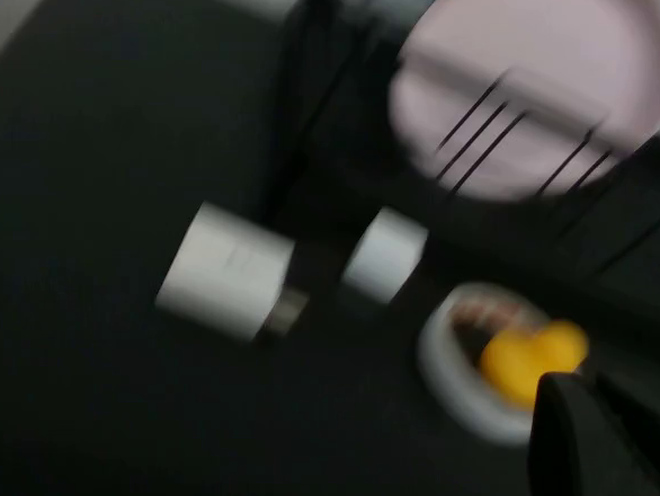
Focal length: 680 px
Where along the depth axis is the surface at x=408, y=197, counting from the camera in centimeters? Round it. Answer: 48 cm
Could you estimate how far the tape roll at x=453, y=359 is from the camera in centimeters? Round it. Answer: 39 cm
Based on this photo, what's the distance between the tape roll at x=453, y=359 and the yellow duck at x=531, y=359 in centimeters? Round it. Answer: 5 cm
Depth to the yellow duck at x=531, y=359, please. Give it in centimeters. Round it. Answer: 40 cm
